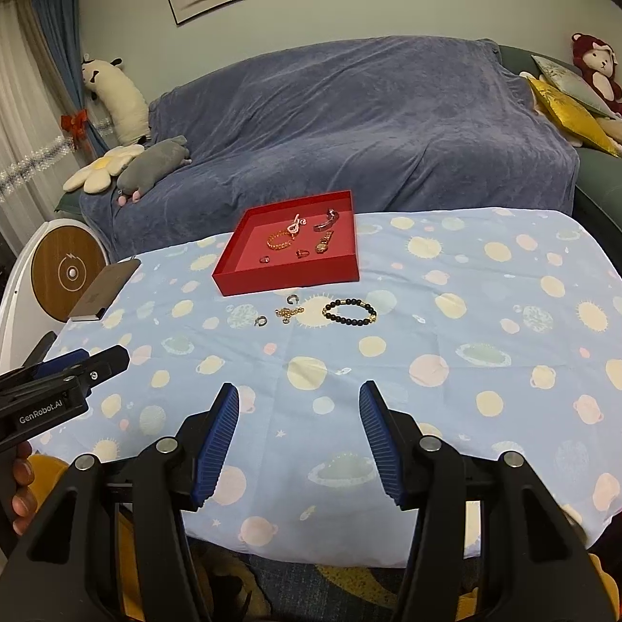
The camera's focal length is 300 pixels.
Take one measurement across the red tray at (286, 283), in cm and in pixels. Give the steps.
True size: about 25.1 cm
Edges: (224, 250), (355, 235)
Apparent size = sqrt((355 - 224)^2 + (250 - 235)^2) = 132 px
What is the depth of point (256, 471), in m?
0.28
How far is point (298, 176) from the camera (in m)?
0.96
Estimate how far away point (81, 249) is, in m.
1.09
